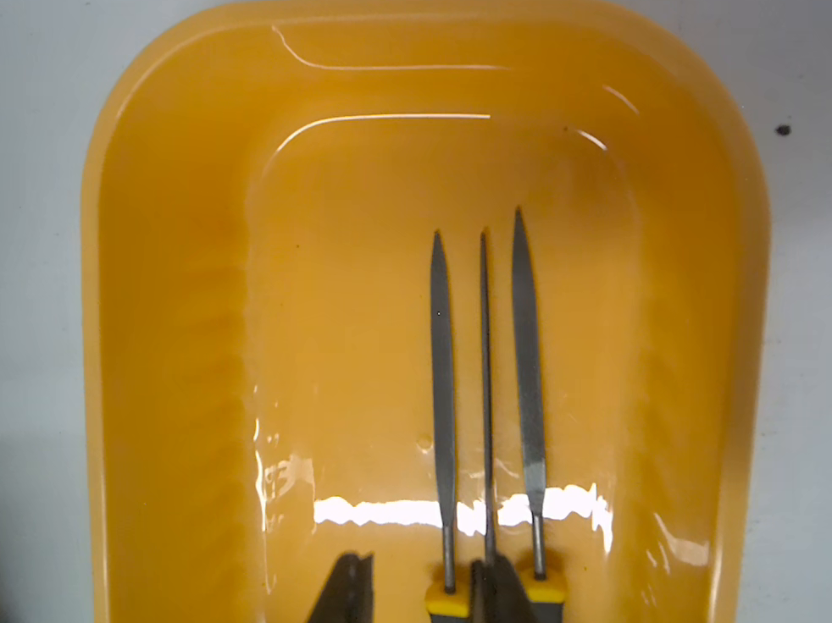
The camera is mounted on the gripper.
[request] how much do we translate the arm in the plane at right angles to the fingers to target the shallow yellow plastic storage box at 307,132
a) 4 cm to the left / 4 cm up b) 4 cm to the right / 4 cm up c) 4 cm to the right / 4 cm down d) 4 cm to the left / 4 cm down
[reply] a)
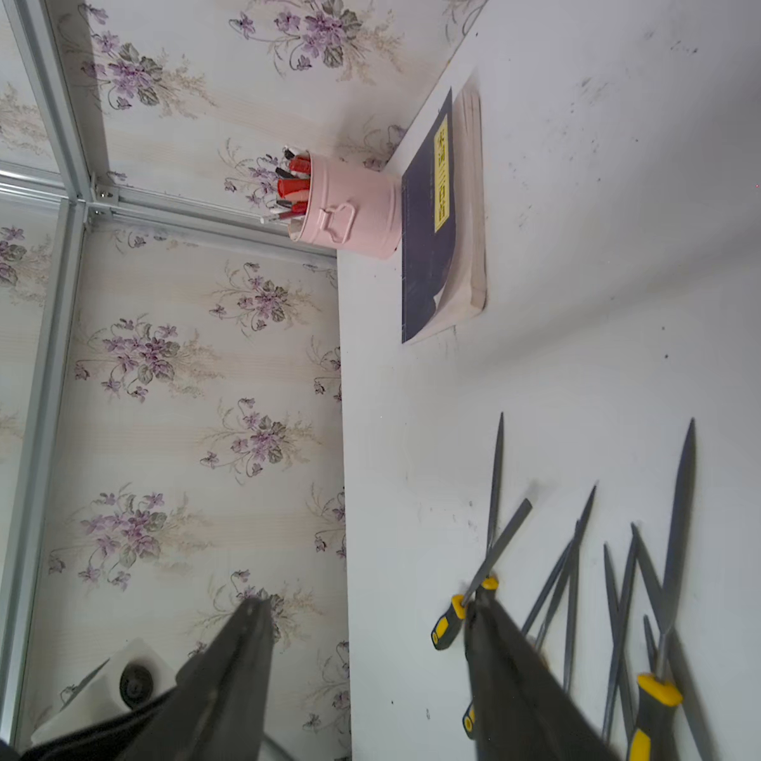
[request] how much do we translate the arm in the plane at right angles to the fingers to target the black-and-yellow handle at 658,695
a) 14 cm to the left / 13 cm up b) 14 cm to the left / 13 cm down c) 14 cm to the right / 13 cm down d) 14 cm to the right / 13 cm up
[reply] c)
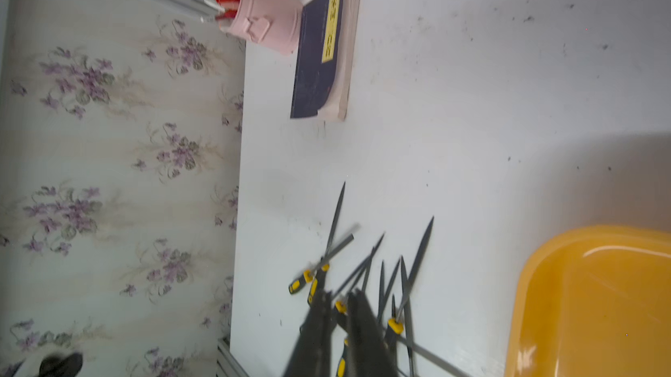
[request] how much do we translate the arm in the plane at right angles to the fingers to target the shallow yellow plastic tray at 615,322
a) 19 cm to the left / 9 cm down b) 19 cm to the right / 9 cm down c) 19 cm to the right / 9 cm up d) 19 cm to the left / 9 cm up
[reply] b)
